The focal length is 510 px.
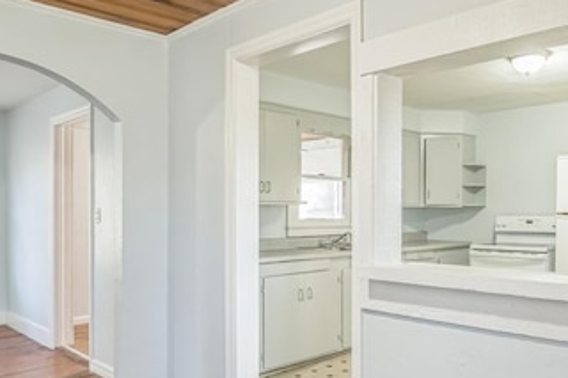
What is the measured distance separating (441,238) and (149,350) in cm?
361

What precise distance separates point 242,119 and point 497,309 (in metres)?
1.80

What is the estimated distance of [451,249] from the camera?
5.24 meters

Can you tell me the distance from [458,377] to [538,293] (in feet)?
1.55

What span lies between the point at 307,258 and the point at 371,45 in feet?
7.61

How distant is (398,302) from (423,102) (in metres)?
3.47

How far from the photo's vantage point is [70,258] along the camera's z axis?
518cm

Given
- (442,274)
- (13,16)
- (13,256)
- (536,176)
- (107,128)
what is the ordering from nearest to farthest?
(442,274), (13,16), (107,128), (536,176), (13,256)

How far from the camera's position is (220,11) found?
3046 millimetres

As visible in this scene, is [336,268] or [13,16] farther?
[336,268]

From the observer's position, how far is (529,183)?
499 cm

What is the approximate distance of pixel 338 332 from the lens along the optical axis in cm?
433

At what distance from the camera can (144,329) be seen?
3.39 meters

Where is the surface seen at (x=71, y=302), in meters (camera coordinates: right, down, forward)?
(-2.03, 1.13, 5.19)

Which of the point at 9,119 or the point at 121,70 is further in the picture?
the point at 9,119

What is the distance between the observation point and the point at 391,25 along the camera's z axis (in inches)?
82.3

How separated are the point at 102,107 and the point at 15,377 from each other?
2.43m

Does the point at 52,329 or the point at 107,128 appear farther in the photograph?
the point at 52,329

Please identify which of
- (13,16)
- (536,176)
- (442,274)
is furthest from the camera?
(536,176)

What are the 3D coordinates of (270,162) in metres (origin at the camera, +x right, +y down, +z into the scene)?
(-0.08, -0.21, 4.22)

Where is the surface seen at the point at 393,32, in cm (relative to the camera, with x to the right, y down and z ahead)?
(46, -64, 207)

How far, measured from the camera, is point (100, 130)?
4111 mm

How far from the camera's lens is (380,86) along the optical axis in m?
2.11
